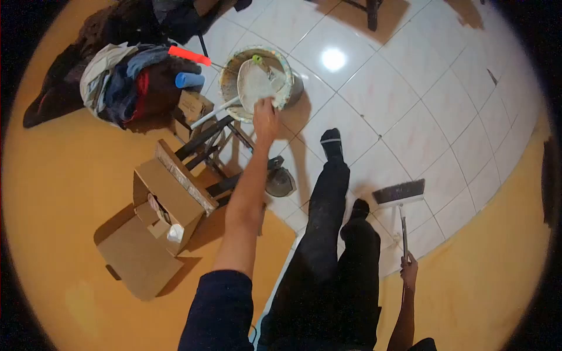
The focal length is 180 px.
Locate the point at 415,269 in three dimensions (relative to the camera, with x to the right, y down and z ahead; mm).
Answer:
(443, 286, 414)

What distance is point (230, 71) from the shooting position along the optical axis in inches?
22.00

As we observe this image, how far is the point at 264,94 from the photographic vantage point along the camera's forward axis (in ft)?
2.169

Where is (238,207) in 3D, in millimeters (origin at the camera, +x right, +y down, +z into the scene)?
(-74, 45, 310)

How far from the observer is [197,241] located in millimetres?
637

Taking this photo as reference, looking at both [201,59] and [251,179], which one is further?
[201,59]

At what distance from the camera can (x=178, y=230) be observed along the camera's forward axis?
2.010ft

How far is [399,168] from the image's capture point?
0.748 meters

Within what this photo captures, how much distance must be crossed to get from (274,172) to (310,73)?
0.544m

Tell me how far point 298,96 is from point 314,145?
0.252 meters

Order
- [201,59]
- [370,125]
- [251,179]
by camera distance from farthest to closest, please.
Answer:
[370,125] → [201,59] → [251,179]

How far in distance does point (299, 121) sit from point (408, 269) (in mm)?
791

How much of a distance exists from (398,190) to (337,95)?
0.517 m

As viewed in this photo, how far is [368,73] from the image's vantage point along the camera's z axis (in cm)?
63.9

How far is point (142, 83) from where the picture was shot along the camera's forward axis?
1.890 ft

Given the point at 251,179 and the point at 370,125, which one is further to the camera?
the point at 370,125

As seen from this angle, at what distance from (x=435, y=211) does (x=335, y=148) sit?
0.738m

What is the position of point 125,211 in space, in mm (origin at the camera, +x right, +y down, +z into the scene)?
(-617, 116, 515)

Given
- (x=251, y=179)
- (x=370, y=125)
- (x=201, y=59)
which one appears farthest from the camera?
(x=370, y=125)

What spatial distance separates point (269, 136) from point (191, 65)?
84.1cm

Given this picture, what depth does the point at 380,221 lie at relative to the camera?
0.909 metres

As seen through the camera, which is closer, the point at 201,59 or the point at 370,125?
the point at 201,59

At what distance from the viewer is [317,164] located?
0.890m
